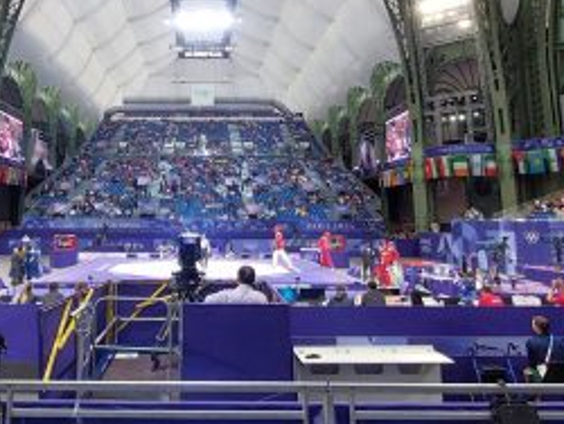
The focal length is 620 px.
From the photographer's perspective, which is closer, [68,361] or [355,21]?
[68,361]

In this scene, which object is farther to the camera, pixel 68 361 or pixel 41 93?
pixel 41 93

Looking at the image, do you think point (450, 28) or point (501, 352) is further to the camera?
point (450, 28)

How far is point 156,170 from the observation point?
169 ft

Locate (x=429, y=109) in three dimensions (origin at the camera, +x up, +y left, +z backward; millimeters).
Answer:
(6346, -8624, -38295)

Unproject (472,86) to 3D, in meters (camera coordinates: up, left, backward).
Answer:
(8.63, -12.52, -43.08)

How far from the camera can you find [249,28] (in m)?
62.1

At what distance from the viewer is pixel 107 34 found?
56.7 m

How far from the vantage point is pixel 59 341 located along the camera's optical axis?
9.95 m

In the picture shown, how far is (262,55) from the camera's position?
68.5 metres

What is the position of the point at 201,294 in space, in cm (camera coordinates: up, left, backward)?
(-162, 171, -1299)

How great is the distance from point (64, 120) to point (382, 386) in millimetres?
57737

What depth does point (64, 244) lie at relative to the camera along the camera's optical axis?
29104mm

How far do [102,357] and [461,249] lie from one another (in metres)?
19.7

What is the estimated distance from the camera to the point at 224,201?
150 ft

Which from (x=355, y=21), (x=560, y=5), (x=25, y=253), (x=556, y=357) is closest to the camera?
(x=556, y=357)

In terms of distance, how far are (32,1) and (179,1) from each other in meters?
18.6

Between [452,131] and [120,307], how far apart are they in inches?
1151

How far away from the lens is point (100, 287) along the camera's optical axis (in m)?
12.9

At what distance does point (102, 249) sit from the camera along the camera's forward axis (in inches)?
1228

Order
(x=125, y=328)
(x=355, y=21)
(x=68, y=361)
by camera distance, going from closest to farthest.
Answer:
(x=68, y=361) < (x=125, y=328) < (x=355, y=21)

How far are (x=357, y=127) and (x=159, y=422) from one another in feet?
171

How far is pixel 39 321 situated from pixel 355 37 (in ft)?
145
